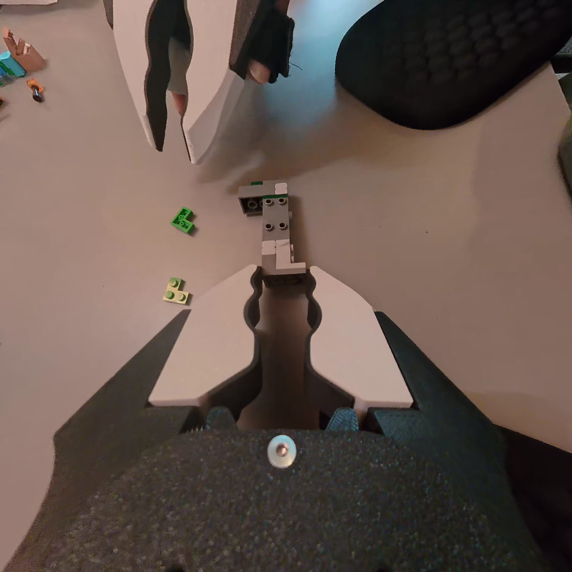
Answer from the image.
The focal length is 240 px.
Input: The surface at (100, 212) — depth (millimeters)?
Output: 186
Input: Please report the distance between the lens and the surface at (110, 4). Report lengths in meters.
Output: 0.125
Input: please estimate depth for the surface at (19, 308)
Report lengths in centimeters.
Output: 16.7
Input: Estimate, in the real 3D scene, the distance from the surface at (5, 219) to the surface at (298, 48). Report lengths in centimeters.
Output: 29.0
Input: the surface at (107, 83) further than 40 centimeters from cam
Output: No
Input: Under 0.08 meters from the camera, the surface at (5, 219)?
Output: No
